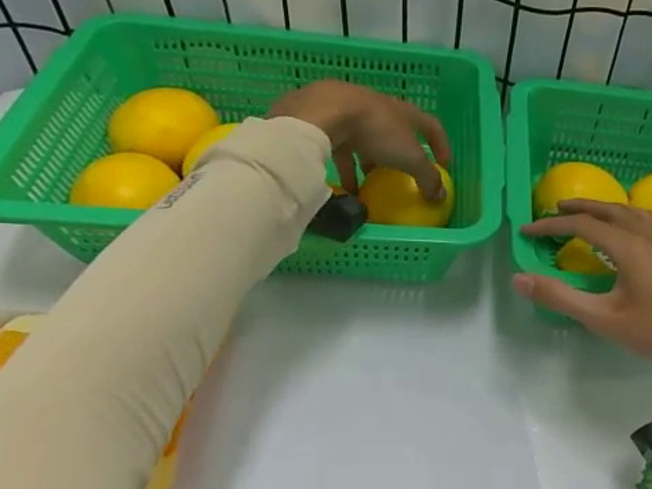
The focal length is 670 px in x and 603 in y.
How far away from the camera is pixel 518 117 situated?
54.4 centimetres

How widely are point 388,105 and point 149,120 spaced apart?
0.23 meters

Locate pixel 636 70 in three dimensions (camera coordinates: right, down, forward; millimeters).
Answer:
(288, -186, 590)

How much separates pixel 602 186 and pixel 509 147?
0.10 metres

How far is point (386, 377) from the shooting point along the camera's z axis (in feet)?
1.64

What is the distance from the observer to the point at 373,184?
54.6 centimetres

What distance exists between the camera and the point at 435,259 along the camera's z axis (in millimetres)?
524

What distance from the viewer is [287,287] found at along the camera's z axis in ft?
1.82

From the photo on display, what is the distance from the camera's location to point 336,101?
0.41 m

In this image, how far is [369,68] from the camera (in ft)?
2.10

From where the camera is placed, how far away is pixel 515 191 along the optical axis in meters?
0.49

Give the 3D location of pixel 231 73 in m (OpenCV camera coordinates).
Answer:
(-0.080, -0.172, 0.663)

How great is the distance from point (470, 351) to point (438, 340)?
27 mm

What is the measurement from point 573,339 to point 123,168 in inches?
14.53

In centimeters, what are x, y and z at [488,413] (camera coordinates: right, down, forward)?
(11.4, 13.7, 47.3)

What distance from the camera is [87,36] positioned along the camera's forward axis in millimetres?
618
